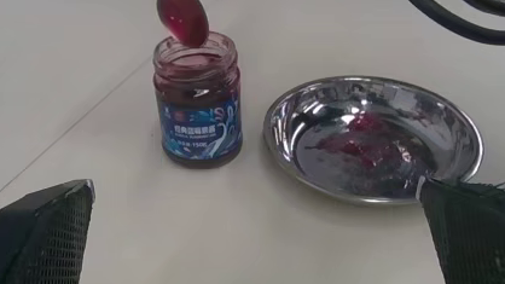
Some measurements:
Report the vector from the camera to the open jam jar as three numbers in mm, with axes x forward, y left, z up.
289, 12, 31
